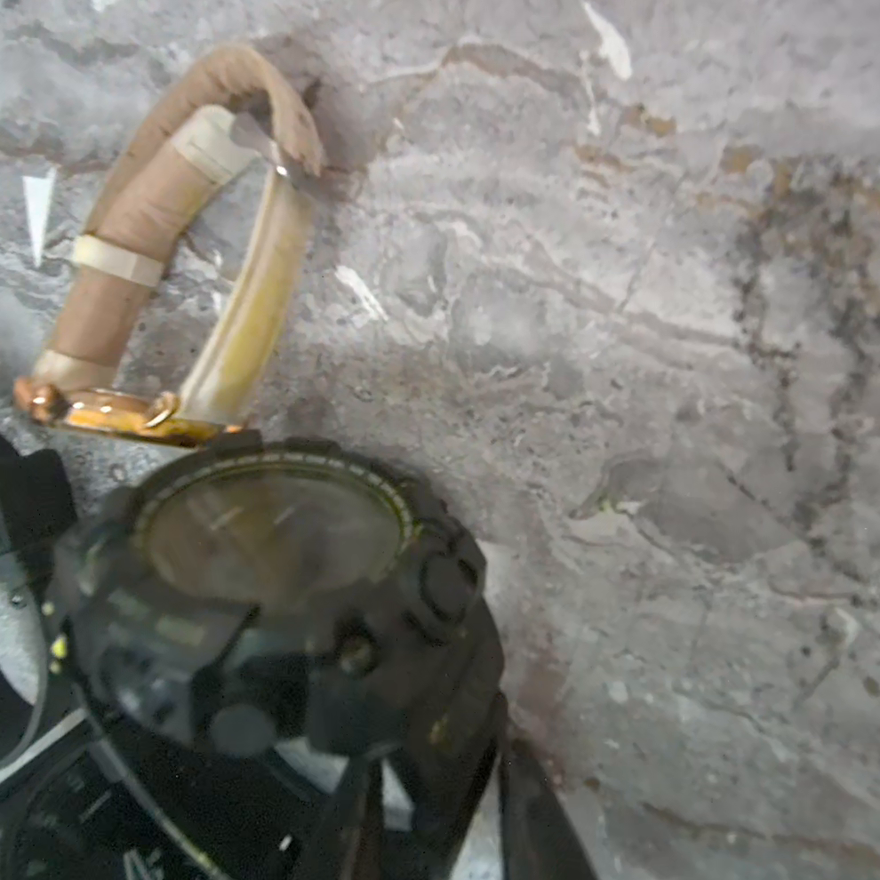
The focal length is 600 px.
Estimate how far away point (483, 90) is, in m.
0.101
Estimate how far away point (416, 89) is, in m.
0.105
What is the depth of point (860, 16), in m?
0.083
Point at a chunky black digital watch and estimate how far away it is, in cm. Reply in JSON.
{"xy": [265, 614], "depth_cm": 7.1}
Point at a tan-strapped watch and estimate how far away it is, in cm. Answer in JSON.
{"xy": [194, 144], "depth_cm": 10.8}
